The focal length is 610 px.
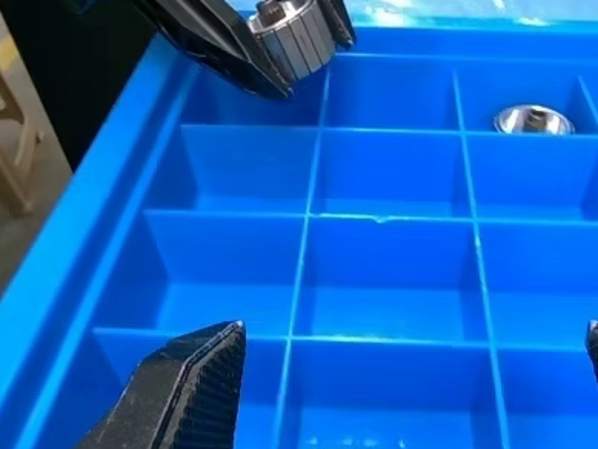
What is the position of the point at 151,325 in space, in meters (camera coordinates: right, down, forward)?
(-0.047, 0.033, 0.197)

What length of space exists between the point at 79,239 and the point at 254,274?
0.203 ft

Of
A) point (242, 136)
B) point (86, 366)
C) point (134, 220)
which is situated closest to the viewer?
point (86, 366)

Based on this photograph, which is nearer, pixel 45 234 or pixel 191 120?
pixel 45 234

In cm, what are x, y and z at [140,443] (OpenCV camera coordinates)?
(-1.7, 2.4, 6.6)

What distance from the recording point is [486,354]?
0.514 ft

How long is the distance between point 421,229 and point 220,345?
4.60 inches

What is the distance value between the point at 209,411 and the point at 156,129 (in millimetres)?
163

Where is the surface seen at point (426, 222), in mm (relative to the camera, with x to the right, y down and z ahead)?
(41, -1, 193)

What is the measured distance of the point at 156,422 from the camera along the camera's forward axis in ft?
0.23

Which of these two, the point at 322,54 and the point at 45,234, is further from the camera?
the point at 322,54

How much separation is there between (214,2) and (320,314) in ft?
0.36

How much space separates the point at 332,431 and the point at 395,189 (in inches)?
4.00

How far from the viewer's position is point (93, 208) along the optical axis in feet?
0.60

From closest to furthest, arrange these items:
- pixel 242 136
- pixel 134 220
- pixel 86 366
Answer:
pixel 86 366 < pixel 134 220 < pixel 242 136

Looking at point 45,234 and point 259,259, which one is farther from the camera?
point 259,259

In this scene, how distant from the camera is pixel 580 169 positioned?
22.5 centimetres

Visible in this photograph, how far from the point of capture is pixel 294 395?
172mm

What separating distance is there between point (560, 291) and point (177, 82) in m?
0.17

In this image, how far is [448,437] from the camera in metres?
0.17

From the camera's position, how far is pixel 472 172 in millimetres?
230

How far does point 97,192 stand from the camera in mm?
188

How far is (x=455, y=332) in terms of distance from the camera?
0.647ft
